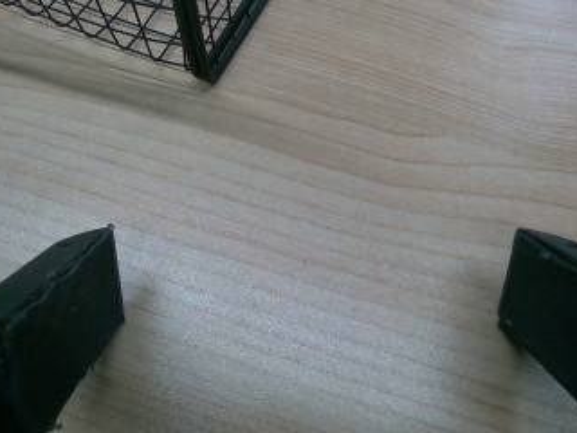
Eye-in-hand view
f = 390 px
### If I'm looking through this camera, how far away is point (x=556, y=266)?
7.0 cm

### From where this photo was taken, how far away is point (x=33, y=264)?
6.5 cm

### Compute the norm of the vector from point (x=291, y=280) to point (x=556, y=266).
5.6 cm

### For this photo, is point (x=201, y=313) or point (x=343, y=76) closer to the camera?
point (x=201, y=313)

### Kindly provide the distance between point (x=475, y=383) and point (x=201, y=313).
6.6 cm

### distance camera point (x=291, y=280)
10.0 cm

